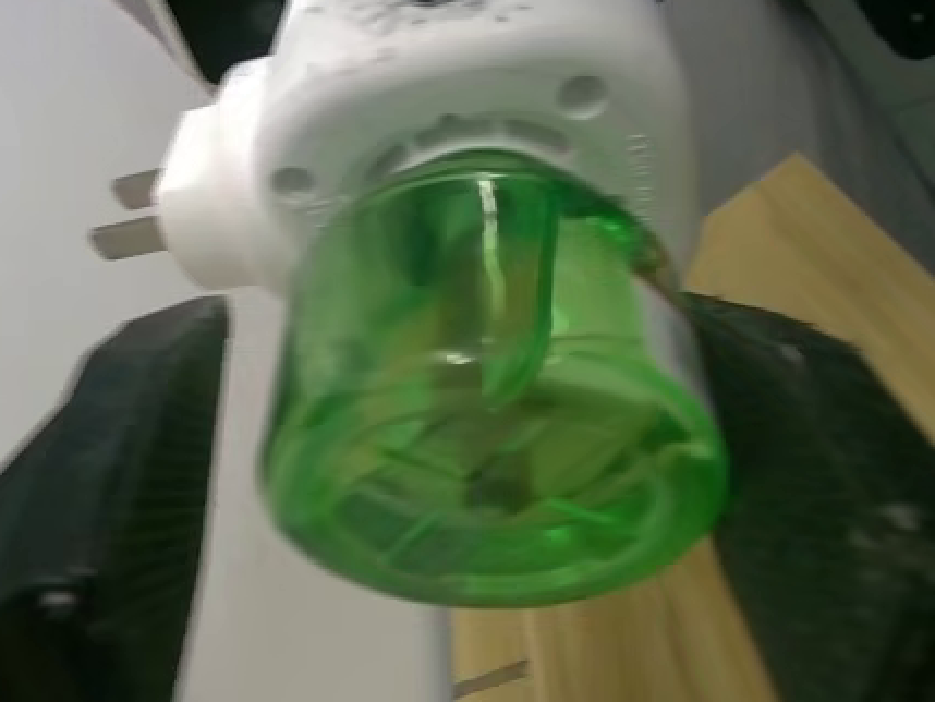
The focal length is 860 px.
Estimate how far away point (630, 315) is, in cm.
7.9
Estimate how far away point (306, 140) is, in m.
0.094
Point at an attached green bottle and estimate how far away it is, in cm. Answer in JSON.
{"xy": [493, 393], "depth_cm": 7.3}
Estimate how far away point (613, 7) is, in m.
0.092
